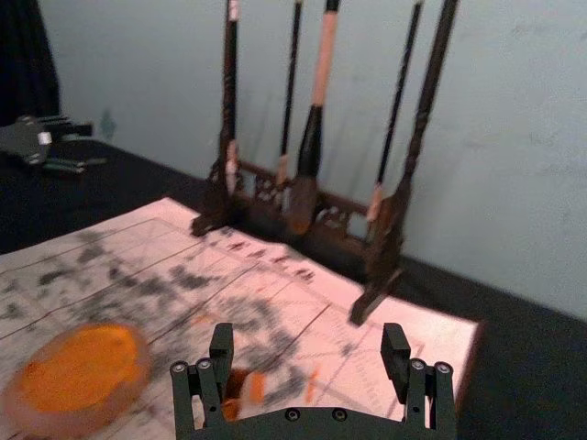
Is the dark drape at 27,56 or is the spot at 378,348 the farther one from the camera? Use a full sentence.
Between the dark drape at 27,56 and the spot at 378,348, the more distant from the lens is the dark drape at 27,56.
How far does the camera sit from the spot at 31,253? Use a full sentence.
The spot at 31,253 appears at a camera distance of 16.8 inches.
Give me the direct distance from the spot at 494,414 to the dark drape at 27,56. Use a full sentence.
Taking depth into account, the spot at 494,414 and the dark drape at 27,56 are 43.2 inches apart.
Where along the depth axis is the spot at 271,392, counting from the camera? Tell me briefly.
The scene depth at the spot at 271,392 is 11.3 inches.
what is distance of the spot at 494,414 to the camera
Use a full sentence.
The camera sees the spot at 494,414 at a depth of 11.2 inches.
how about the spot at 43,425, is it farther than 5.1 inches from the camera
Yep
For my depth test, please say which of the spot at 268,390 and the spot at 280,114 is the farther object. Use a full sentence.
From the camera's viewpoint, the farther of the spot at 268,390 and the spot at 280,114 is the spot at 280,114.
how far is it the spot at 378,348 to the spot at 280,114
Use a full sentence.
In the real scene, the spot at 378,348 and the spot at 280,114 are separated by 14.7 inches, point to point.
